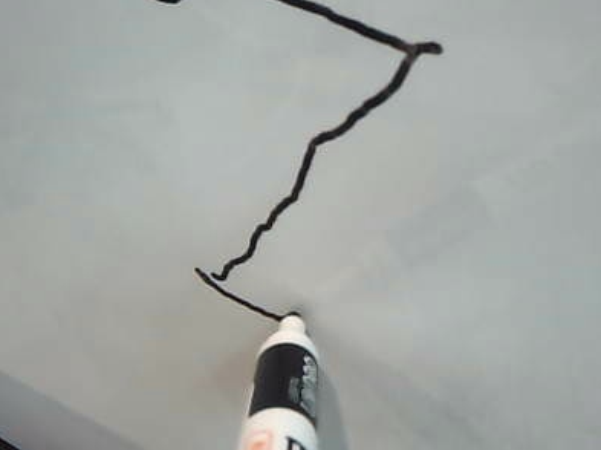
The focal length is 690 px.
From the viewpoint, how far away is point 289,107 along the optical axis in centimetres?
15.3

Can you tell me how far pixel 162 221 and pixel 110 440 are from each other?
0.510 ft

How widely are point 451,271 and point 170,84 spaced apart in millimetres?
81

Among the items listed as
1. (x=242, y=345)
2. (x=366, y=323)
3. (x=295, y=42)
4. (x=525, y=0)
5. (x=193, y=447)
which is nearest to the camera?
(x=525, y=0)

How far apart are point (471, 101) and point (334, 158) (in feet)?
0.12

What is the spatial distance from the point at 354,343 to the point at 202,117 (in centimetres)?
6.9

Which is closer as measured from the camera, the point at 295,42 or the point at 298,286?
the point at 295,42

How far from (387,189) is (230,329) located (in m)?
0.08

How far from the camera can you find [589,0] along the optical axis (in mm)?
107

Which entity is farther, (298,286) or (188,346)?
(188,346)

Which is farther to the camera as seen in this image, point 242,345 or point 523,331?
point 242,345

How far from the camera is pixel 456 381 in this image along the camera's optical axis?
0.540 feet

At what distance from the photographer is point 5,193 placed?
0.25m

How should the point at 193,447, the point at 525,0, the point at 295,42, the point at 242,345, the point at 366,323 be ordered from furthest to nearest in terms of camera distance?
1. the point at 193,447
2. the point at 242,345
3. the point at 366,323
4. the point at 295,42
5. the point at 525,0

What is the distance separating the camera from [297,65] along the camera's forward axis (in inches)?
5.75

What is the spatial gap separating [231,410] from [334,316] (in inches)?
3.00

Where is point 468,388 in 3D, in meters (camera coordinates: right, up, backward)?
(0.040, -0.039, -0.163)

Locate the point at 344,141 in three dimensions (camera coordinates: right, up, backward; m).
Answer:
(0.009, 0.018, -0.149)

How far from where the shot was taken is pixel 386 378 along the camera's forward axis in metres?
0.18

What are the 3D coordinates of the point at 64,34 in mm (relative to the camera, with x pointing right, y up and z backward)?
(-61, 50, -187)

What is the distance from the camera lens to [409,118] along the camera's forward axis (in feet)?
0.45

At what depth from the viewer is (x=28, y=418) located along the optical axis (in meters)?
0.37

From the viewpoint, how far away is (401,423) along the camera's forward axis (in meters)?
0.18
